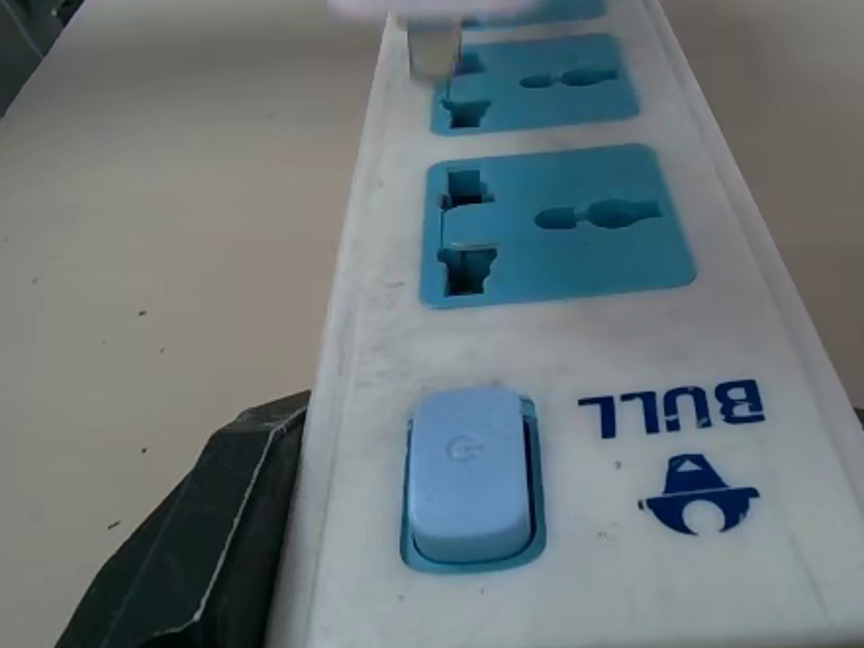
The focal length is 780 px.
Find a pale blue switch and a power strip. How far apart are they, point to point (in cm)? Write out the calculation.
Pale blue switch: at (469, 511), depth: about 6.6 cm
Power strip: at (565, 296), depth: about 8.6 cm
Gap across the image: about 2.2 cm
Depth gap = 8.6 - 6.6 = 2.0 cm
Distance = sqrt(gap across the image^2 + depth gap^2) = sqrt(2.2^2 + 2.0^2) = 3.0 cm
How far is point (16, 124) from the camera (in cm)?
22.9
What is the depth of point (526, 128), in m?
0.114
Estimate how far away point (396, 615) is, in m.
0.062
